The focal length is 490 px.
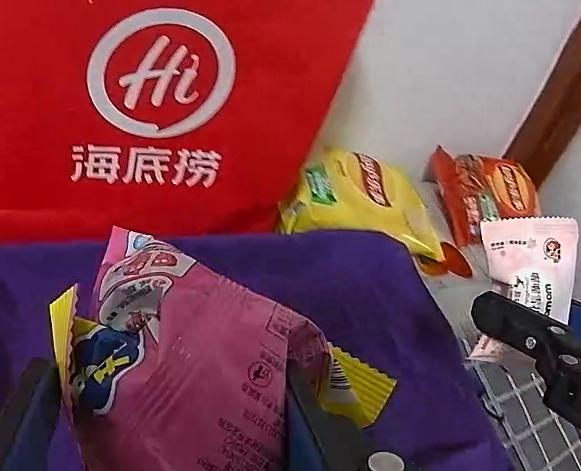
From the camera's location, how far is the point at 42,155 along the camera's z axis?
0.26 m

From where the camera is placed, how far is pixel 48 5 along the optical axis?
7.83 inches

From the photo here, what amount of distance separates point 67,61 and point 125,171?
0.286 ft

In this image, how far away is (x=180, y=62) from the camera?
256mm

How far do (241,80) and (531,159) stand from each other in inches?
22.04

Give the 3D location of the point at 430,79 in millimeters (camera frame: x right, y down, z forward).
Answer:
(164, -170, 515)

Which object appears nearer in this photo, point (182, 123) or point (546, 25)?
point (182, 123)

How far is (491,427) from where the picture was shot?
0.32 metres

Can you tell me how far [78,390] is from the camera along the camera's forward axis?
0.10 m

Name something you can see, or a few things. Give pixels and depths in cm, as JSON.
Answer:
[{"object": "purple cloth", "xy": [345, 298], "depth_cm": 39.4}, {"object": "yellow packet", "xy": [353, 378], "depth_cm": 14.4}, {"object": "red paper bag", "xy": [156, 43], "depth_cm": 24.1}, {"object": "magenta snack packet", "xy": [194, 425], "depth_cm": 9.1}]

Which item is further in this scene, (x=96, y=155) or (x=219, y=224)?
(x=219, y=224)

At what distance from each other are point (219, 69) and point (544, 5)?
18.96 inches

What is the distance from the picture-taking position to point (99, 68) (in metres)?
0.24

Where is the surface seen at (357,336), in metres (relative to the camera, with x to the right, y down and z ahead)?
(0.054, 0.077, 0.372)

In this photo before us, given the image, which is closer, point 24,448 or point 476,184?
point 24,448

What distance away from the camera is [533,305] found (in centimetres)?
20.8

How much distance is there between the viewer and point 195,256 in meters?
0.34

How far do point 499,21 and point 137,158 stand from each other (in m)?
0.45
